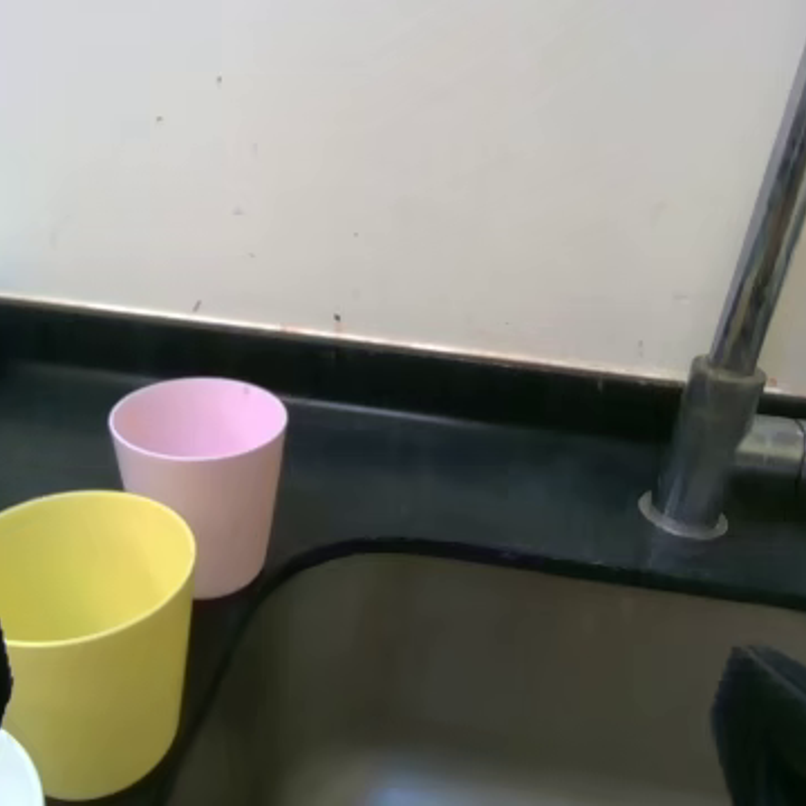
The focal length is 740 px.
Q: If this image were rotated 180 degrees, which side of the pink cup would the gripper be on, left or right?
A: Left.
Q: If the gripper must move toward the tap, should it shift right or left in the camera image?
A: Right.
Q: If a line-scan sensor read this frame column by column starting from the left edge, which would it capture first, the tap or the pink cup?
A: The pink cup.
Q: Counting pixel rows from the top of the image, which of the pink cup or the tap has the higher row index?
A: The pink cup.
